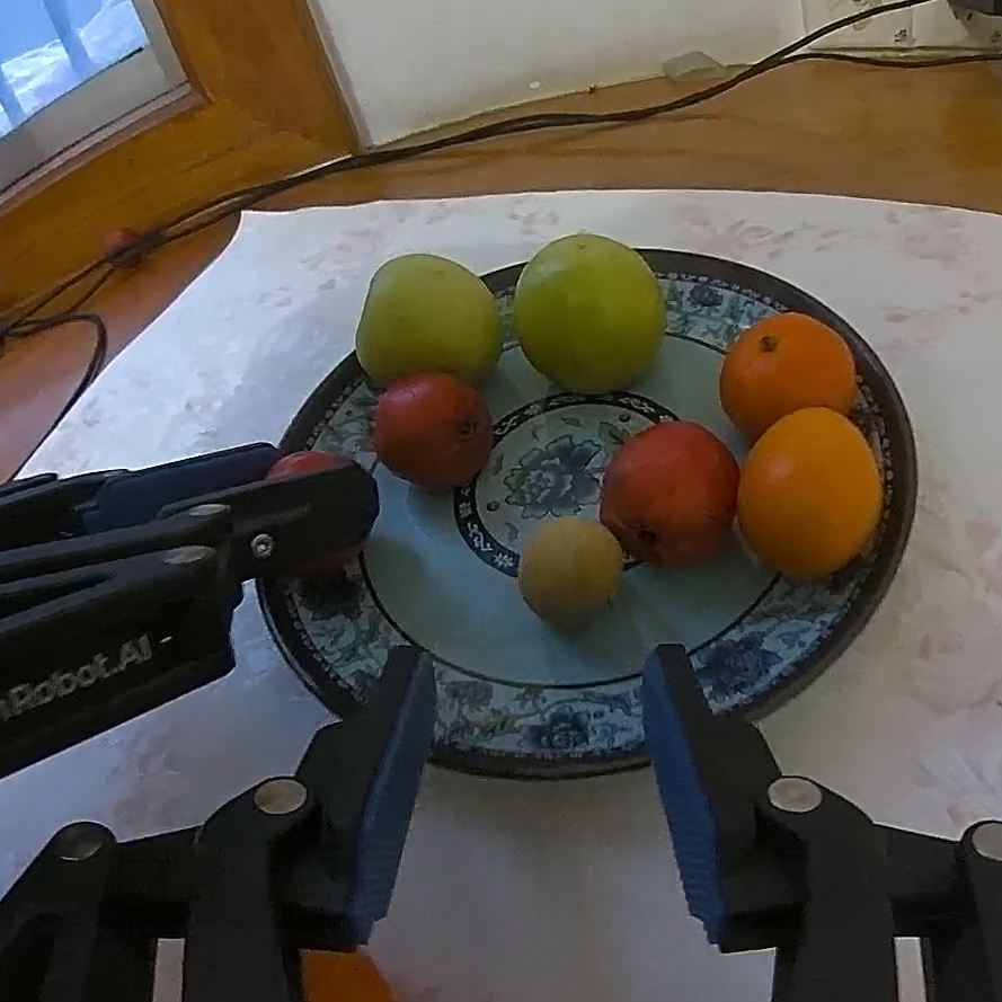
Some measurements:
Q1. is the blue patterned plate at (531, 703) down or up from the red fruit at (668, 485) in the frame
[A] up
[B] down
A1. B

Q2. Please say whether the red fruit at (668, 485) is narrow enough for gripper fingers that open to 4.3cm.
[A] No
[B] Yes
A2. B

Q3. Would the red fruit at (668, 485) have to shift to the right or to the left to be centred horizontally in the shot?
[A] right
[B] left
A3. B

